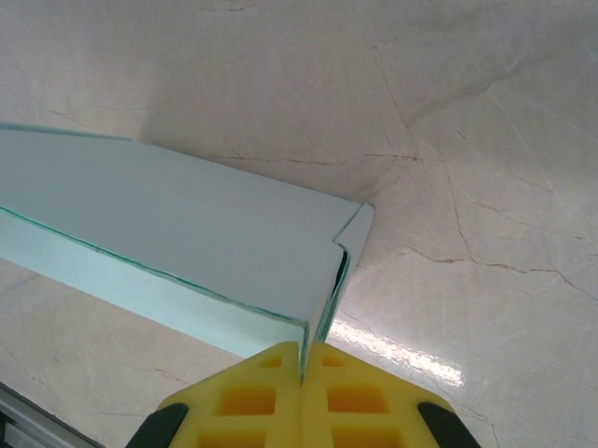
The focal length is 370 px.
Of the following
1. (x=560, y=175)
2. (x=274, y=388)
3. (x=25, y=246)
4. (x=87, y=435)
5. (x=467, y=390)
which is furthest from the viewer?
(x=87, y=435)

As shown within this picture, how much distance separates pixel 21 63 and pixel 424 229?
295 mm

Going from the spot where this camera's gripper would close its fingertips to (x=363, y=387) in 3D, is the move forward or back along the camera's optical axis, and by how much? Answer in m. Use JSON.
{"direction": "back", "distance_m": 0.023}

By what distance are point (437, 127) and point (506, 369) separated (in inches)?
4.92

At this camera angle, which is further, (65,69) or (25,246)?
(65,69)

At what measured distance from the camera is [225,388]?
69mm

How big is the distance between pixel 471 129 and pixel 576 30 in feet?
0.176

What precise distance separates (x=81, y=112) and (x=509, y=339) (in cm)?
29.2

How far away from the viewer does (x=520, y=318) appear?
17.6 centimetres

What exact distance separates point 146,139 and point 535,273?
23.1 cm

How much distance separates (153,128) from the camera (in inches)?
9.06

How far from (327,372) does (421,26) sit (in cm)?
16.6

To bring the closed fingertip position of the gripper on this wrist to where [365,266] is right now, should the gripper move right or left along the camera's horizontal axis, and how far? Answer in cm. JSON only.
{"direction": "right", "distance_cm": 3.7}

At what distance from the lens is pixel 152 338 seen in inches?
10.14

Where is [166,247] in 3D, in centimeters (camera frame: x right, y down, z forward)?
(-3.6, 0.6, 10.5)

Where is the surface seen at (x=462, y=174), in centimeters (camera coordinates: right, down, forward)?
(8.1, -2.5, 17.5)

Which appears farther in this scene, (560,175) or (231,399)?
(560,175)

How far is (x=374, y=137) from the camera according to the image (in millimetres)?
186

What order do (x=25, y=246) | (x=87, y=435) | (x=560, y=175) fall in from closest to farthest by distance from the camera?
(x=25, y=246) → (x=560, y=175) → (x=87, y=435)

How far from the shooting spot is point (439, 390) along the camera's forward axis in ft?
0.640

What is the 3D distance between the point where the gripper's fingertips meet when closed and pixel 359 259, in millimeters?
112

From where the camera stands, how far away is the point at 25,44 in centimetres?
25.5

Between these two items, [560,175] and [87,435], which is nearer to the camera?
[560,175]

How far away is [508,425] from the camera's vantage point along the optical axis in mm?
185

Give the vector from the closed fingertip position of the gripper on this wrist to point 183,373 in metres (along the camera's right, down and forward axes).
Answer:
(-0.078, 0.068, 0.160)

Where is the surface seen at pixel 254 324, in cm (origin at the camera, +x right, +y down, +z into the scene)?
(-1.0, 2.5, 9.1)

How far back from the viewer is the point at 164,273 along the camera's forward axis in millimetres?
94
